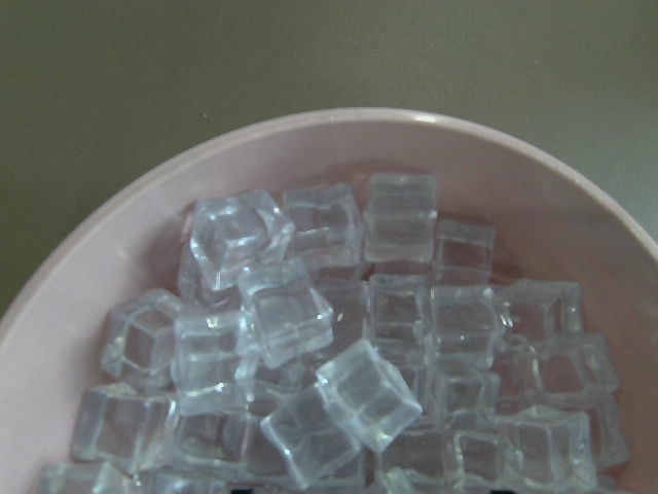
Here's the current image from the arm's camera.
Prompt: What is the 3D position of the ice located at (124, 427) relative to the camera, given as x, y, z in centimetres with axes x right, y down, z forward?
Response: (-6.1, 5.4, 14.1)

